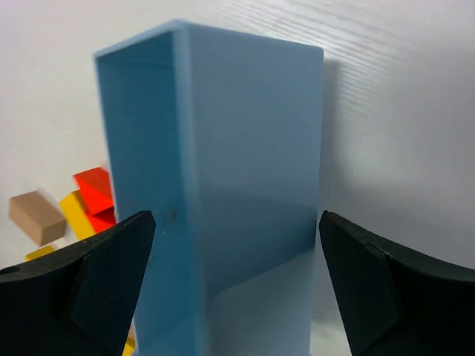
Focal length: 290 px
What's the sideways correction so the jaws line up with the light-blue box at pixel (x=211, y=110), in meters?
Close to 0.007 metres left.

Camera-to-light-blue box range, in meters?
I'd estimate 0.091 metres.

